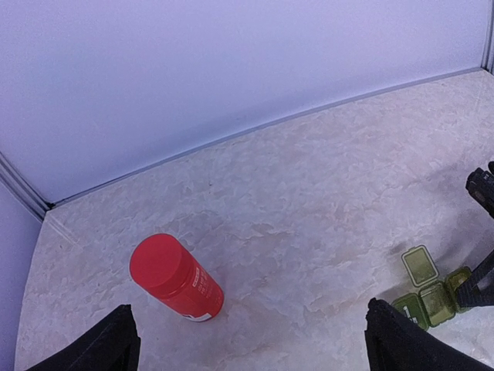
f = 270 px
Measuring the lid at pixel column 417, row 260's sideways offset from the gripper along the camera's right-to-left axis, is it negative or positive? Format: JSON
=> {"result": "negative"}
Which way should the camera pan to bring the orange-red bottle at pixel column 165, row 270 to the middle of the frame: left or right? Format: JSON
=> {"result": "left"}
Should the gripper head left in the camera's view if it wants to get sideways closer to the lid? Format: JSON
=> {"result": "no"}
